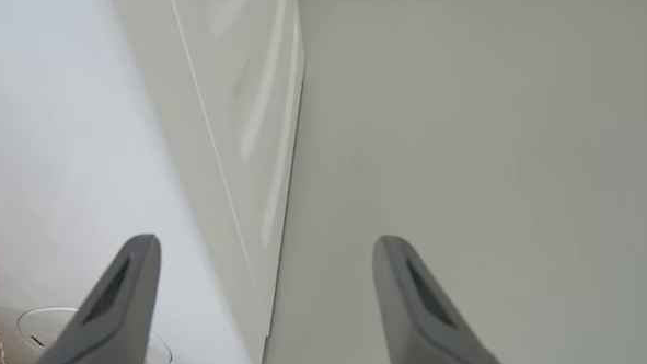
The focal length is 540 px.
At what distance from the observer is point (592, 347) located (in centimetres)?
45.4

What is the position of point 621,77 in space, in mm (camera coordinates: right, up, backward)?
(349, 123, -692)

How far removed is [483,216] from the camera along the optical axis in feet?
1.826

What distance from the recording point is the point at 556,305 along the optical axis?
48.3 cm

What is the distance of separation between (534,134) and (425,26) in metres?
0.260

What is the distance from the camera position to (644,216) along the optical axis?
1.785ft

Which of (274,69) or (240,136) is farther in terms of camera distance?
(274,69)

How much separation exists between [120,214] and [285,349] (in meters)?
0.246

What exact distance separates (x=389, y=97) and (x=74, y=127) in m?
0.519

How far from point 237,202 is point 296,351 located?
178mm

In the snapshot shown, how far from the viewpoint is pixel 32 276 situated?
1.020ft

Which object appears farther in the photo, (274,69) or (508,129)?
(508,129)

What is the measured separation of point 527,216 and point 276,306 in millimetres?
260

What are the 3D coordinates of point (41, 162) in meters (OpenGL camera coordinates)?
(-0.132, 0.009, -0.239)

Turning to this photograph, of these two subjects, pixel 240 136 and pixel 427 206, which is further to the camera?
pixel 427 206

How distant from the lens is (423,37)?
790 millimetres

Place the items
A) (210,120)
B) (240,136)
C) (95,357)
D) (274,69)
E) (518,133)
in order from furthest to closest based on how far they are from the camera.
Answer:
(518,133), (274,69), (240,136), (210,120), (95,357)

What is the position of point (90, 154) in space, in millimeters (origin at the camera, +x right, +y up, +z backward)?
(-106, 13, -234)

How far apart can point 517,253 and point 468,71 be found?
0.290 meters

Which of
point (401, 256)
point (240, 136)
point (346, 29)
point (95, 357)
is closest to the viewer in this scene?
point (95, 357)

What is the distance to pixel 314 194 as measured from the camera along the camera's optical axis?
588 mm

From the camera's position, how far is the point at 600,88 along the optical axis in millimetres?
681

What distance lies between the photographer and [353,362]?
17.80 inches
